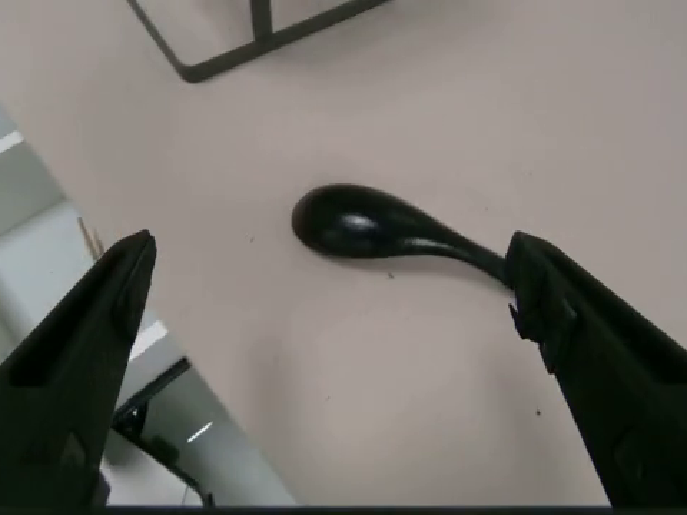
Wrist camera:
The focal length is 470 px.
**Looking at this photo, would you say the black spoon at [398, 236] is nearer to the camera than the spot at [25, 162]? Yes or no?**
Yes.

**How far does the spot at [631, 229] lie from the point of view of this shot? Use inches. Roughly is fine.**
I'd say 11in.

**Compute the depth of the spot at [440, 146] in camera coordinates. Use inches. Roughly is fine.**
Around 11in.

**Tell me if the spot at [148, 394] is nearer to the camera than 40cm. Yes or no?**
No.

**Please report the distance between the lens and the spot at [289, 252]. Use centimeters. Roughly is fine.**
24cm, roughly.

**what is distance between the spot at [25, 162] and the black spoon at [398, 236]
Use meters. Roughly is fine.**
Roughly 0.56m in a straight line.

